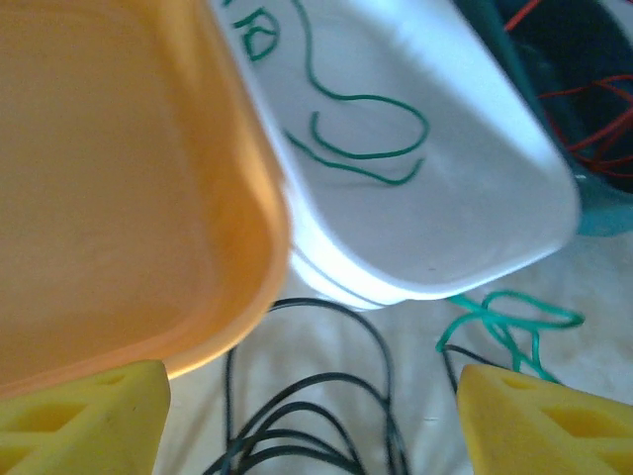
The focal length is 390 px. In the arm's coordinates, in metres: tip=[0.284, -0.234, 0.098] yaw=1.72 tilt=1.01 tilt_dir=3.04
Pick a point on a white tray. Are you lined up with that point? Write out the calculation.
White tray: at (489, 207)
Spot straight below the gripper: (238, 412)
Error right in the image ≈ 0.144 m
Error up in the image ≈ 0.124 m
Image right, in the arm's axes = (cos(yaw), sin(yaw)) = (cos(1.72), sin(1.72)) = (-0.149, 0.989)
Image up, in the arm's axes = (-sin(yaw), cos(yaw)) = (-0.989, -0.149)
Move = error right × image right + error up × image up = 0.144 × (-0.149, 0.989) + 0.124 × (-0.989, -0.149) = (-0.144, 0.124) m
Target = tip + move = (0.284, -0.234) + (-0.144, 0.124) = (0.140, -0.110) m
Length of the move = √((-0.144)² + 0.124²) = 0.190 m
Lined up (within 0.02 m)? 0.190 ≥ 0.02, so no
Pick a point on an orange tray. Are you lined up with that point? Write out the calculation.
Orange tray: at (143, 232)
Spot straight below the gripper: (238, 412)
Error right in the image ≈ -0.053 m
Error up in the image ≈ 0.074 m
Image right, in the arm's axes = (cos(yaw), sin(yaw)) = (cos(1.72), sin(1.72)) = (-0.149, 0.989)
Image up, in the arm's axes = (-sin(yaw), cos(yaw)) = (-0.989, -0.149)
Move = error right × image right + error up × image up = -0.053 × (-0.149, 0.989) + 0.074 × (-0.989, -0.149) = (-0.065, -0.063) m
Target = tip + move = (0.284, -0.234) + (-0.065, -0.063) = (0.219, -0.297) m
Length of the move = √((-0.065)² + (-0.063)²) = 0.091 m
Lined up (within 0.02 m)? 0.091 ≥ 0.02, so no
